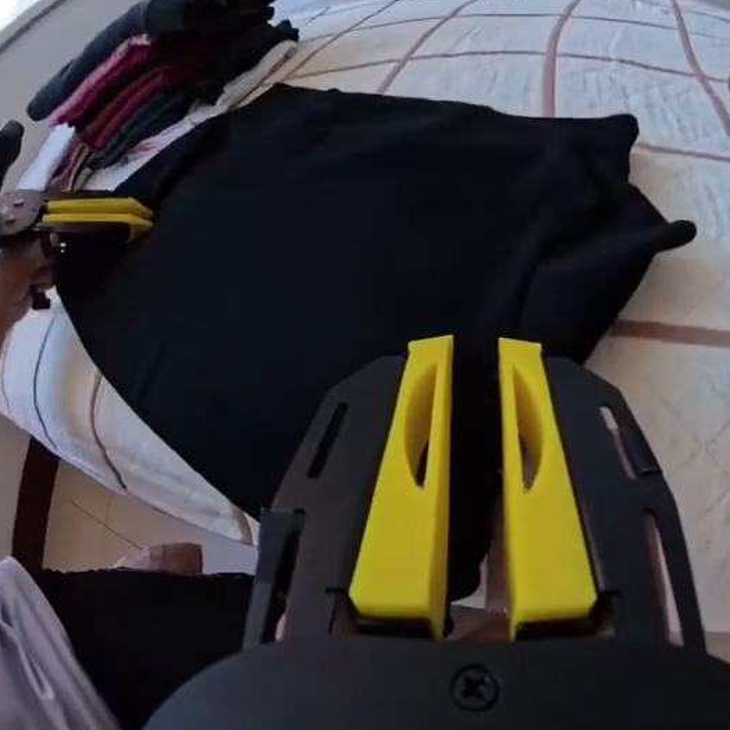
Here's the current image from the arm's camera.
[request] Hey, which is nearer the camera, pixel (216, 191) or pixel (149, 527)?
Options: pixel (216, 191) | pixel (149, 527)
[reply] pixel (216, 191)
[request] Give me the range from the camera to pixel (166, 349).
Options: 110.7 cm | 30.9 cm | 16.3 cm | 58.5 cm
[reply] 30.9 cm
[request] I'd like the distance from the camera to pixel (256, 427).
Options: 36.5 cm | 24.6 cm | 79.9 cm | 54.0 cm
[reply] 24.6 cm
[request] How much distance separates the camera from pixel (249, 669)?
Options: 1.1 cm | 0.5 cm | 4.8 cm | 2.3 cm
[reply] 4.8 cm
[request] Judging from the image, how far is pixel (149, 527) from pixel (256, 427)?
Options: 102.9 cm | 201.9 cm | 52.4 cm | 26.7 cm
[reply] 102.9 cm
